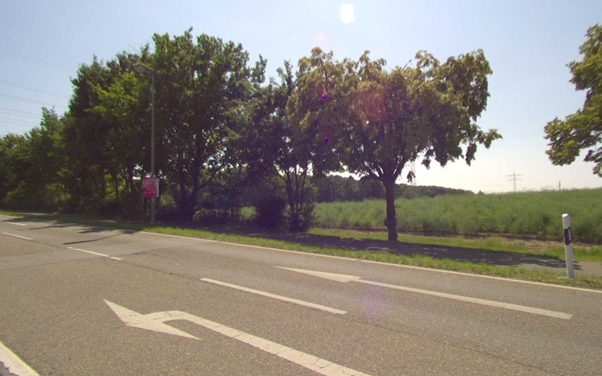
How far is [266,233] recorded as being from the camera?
60.1 ft

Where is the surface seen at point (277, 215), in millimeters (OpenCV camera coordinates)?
(-1059, 1214, 18870)

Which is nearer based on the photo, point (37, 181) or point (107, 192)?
point (107, 192)

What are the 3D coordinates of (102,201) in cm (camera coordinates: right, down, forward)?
(-1526, 101, 3264)

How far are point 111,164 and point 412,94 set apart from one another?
897 inches

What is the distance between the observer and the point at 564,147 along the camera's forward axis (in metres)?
10.6

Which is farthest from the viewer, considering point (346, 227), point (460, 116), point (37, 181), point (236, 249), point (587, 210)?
point (37, 181)

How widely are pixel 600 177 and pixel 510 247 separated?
6.37 meters

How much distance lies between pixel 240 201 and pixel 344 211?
45.0 ft

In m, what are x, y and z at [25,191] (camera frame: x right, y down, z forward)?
(-29.69, 0.33, 46.14)

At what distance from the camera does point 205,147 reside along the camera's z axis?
24.9 meters

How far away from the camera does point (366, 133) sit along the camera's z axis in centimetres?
1662

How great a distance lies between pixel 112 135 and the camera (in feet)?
80.2

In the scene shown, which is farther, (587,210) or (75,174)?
(75,174)

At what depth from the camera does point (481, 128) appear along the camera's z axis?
16.1m

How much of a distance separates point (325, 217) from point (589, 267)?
812 inches

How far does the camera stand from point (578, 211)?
1866 centimetres

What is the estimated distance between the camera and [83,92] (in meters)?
27.0

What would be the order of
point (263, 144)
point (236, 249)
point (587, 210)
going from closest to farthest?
point (236, 249), point (263, 144), point (587, 210)

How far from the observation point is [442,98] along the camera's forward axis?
38.9 ft

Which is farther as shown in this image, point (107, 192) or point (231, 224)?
point (107, 192)

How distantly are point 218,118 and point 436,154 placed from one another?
12.7 meters

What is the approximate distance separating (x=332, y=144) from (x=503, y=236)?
1012 centimetres
